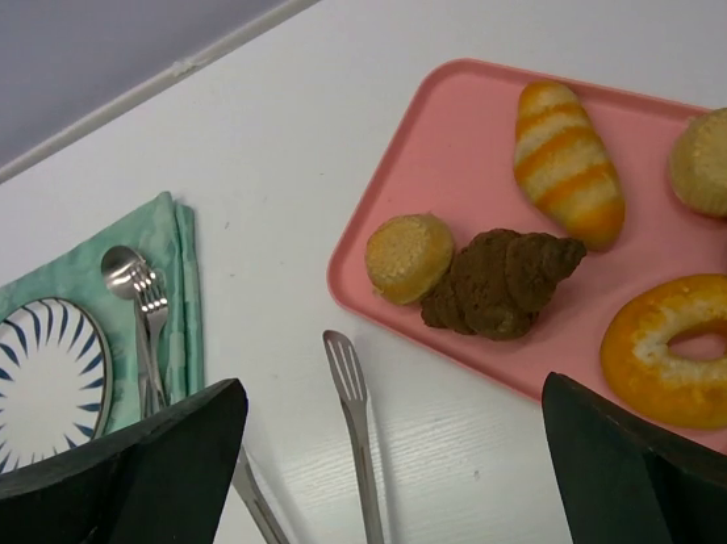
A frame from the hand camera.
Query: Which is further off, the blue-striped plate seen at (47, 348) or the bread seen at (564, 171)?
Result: the blue-striped plate
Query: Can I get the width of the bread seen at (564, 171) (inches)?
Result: 2.1 in
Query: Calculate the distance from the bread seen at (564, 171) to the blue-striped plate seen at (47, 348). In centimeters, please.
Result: 50.7 cm
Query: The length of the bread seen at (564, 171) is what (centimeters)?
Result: 12.0 cm
